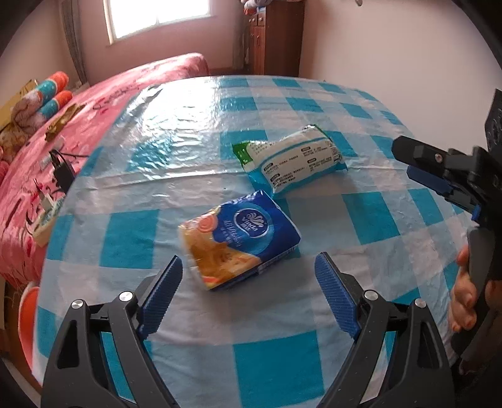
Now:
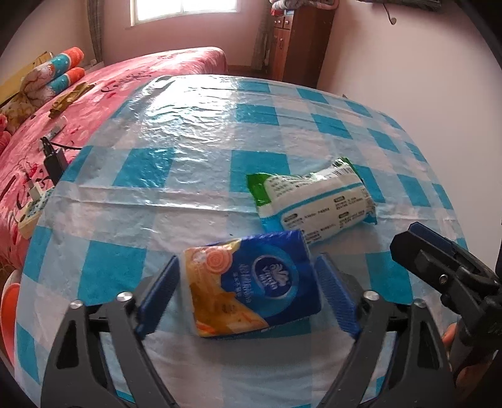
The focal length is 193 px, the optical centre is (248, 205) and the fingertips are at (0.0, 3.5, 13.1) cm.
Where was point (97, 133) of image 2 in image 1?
[105, 137]
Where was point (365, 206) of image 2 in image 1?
[331, 154]
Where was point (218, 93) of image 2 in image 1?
[203, 92]
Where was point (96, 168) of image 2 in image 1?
[109, 162]
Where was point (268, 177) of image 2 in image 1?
[248, 143]
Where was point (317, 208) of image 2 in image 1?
[288, 156]
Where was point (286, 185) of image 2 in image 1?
[262, 145]
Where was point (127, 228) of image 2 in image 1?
[142, 198]
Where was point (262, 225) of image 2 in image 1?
[248, 177]
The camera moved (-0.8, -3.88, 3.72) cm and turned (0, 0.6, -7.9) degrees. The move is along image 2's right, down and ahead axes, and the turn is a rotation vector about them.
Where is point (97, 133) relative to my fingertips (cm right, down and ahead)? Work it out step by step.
Match in image 1: (105, 137)
Lens distortion: too large to triangulate
Depth by eye ≈ 18.0 cm
Right of the camera ≈ -19.5 cm
Down from the camera ≈ -9.4 cm
Offset = (right, down, depth) − fingertips = (-19.5, -9.4, 18.0) − (0.0, 3.5, 13.1) = (-19.5, -12.9, 4.9) cm
If I closed now, would that point be between the fingertips? no
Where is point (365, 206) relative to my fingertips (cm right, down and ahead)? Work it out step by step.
Match in image 1: (331, 154)
Lens distortion: too large to triangulate
Depth by eye ≈ 13.2 cm
Right of the camera ≈ 9.3 cm
Down from the camera ≈ 0.1 cm
Offset = (right, down, depth) − fingertips = (9.3, 0.1, 13.2) − (0.0, 3.5, 13.1) = (9.3, -3.4, 0.1) cm
If I closed now, would that point be between the fingertips? no
